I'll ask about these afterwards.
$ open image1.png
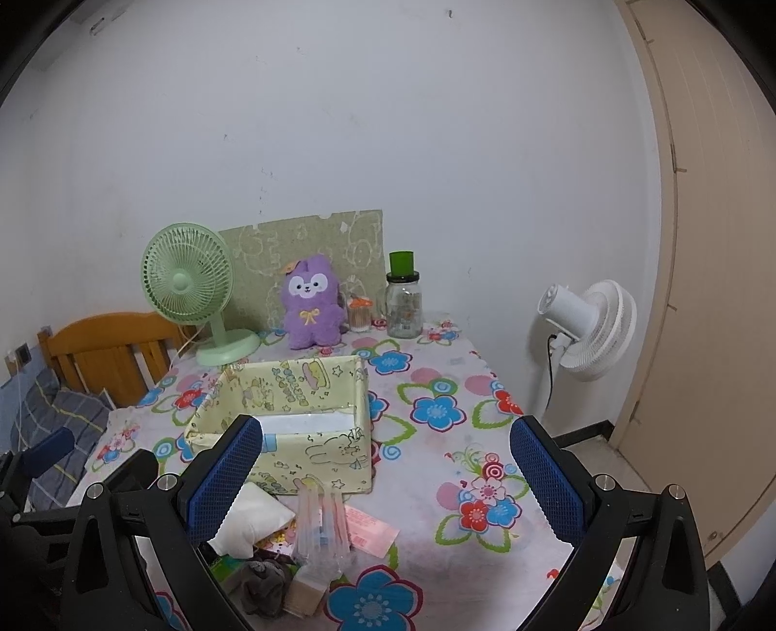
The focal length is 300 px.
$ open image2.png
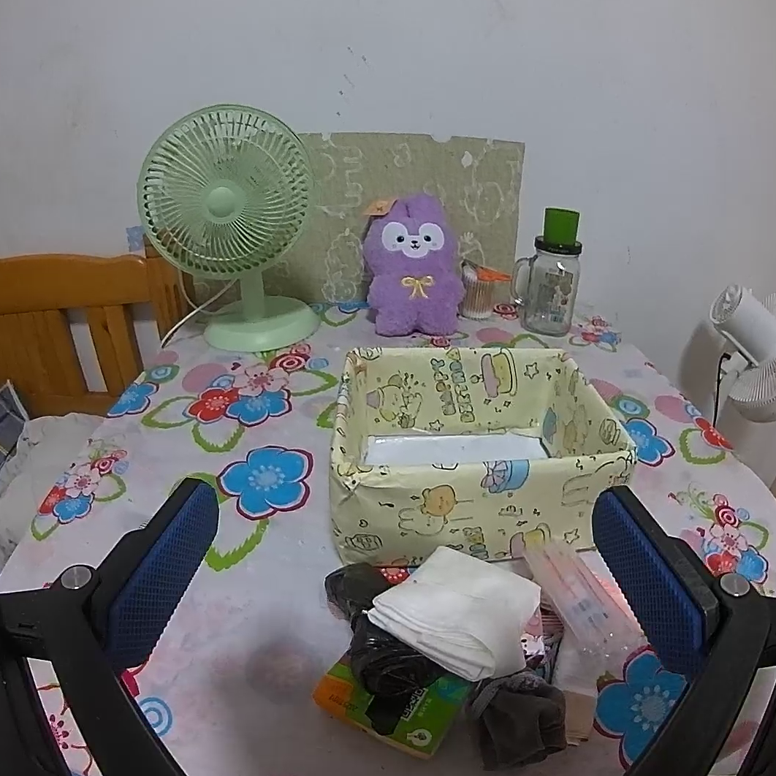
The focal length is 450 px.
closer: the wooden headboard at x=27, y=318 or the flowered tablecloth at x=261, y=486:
the flowered tablecloth
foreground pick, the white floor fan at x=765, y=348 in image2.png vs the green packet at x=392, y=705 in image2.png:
the green packet
